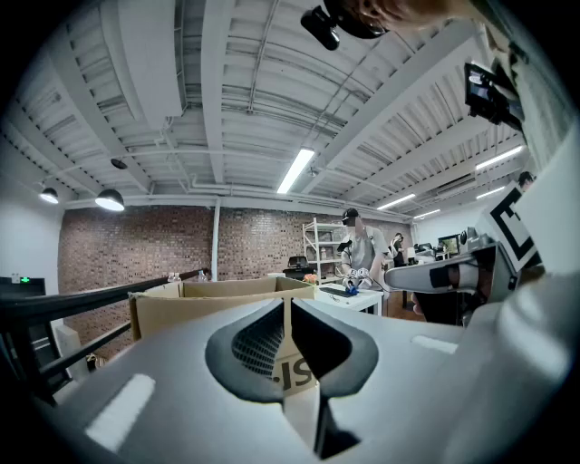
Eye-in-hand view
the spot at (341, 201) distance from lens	3.610 m
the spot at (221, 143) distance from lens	1.840 m
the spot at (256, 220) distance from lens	3.216 m
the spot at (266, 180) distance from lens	3.095 m
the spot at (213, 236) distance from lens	2.669 m
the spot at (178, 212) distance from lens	2.575 m
